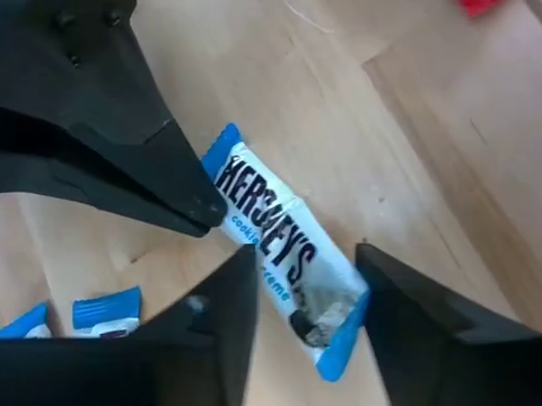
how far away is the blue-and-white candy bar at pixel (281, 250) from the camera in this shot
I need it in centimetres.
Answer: 11.5 cm.
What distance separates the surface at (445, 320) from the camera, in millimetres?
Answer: I'd say 65 mm.
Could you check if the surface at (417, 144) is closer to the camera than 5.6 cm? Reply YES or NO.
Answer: NO
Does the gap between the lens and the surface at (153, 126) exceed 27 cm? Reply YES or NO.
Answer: NO
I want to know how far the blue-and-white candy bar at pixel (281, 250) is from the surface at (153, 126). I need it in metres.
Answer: Straight line: 0.054 m.
